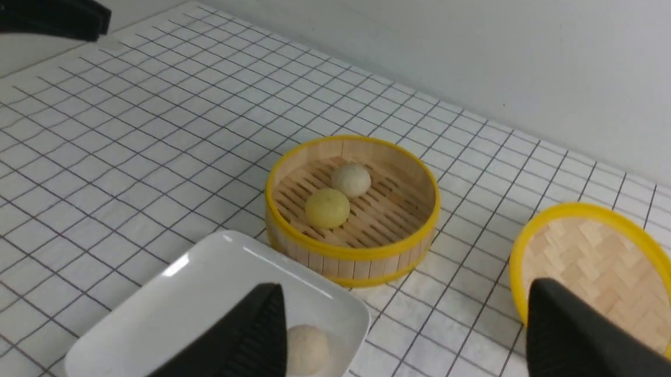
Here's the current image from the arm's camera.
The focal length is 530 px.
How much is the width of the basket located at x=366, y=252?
About 226 mm
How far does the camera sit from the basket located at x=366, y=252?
About 596 mm
